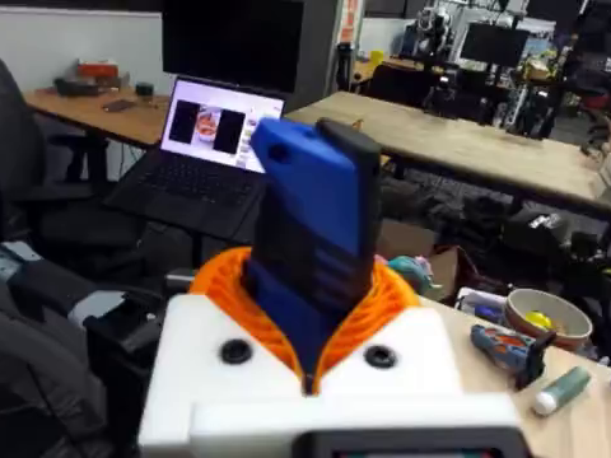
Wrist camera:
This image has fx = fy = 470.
Could you estimate how far the spot at pixel (456, 110) is from the camera?
[A] 277 centimeters [B] 145 centimeters
A
What's the distance from my viewpoint to the screwdriver near (317, 223)?
[A] 10 centimeters [B] 16 centimeters [C] 26 centimeters
B
Give me the depth of the spot at pixel (584, 330).
[A] 88 centimeters [B] 158 centimeters
A
How far apart, point to point, are the screwdriver near (317, 223) and the spot at pixel (584, 330)?
[A] 57 centimeters [B] 90 centimeters
B
Estimate how far from the lens the spot at pixel (245, 78) is.
[A] 91 centimeters [B] 186 centimeters [C] 382 centimeters
B
